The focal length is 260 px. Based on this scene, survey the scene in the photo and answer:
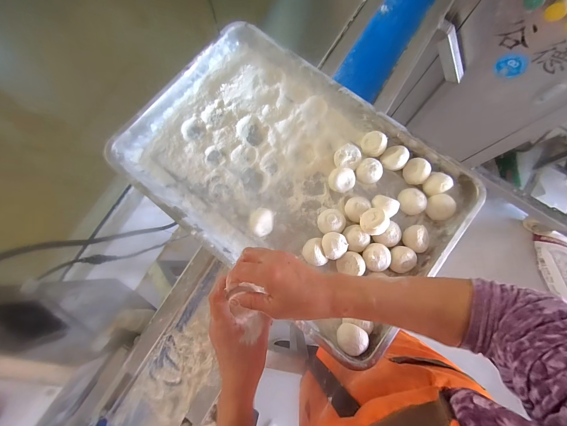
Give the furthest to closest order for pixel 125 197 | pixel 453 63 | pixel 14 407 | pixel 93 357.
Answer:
1. pixel 125 197
2. pixel 453 63
3. pixel 93 357
4. pixel 14 407

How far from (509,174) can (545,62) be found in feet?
2.414

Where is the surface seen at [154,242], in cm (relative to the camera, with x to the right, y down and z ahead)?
(-52.7, 11.8, 104.6)

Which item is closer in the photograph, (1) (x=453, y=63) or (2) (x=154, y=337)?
(2) (x=154, y=337)

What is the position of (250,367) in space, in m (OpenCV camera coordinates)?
(-0.037, 0.174, 0.289)

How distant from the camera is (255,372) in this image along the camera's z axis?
29.3cm

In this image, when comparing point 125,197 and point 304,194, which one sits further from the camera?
point 125,197

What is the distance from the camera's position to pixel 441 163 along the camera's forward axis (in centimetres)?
44.8

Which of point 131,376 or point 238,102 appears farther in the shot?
point 238,102

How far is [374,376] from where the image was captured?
1.328 ft

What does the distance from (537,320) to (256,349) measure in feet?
0.891

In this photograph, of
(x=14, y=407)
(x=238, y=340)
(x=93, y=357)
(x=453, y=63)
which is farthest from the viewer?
(x=453, y=63)

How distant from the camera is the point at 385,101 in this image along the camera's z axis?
0.561m

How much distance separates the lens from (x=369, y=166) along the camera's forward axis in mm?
452

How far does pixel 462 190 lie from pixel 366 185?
16.0 centimetres

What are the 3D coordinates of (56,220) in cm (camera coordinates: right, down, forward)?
(-101.7, 3.5, 114.8)

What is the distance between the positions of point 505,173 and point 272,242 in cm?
137.6

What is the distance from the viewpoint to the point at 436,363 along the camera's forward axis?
0.426 meters

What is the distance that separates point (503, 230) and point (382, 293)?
1236 millimetres

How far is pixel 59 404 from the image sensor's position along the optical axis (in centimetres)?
37.7

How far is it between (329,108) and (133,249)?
2.866ft

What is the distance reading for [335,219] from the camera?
0.432 metres

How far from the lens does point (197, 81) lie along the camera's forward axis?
19.97 inches
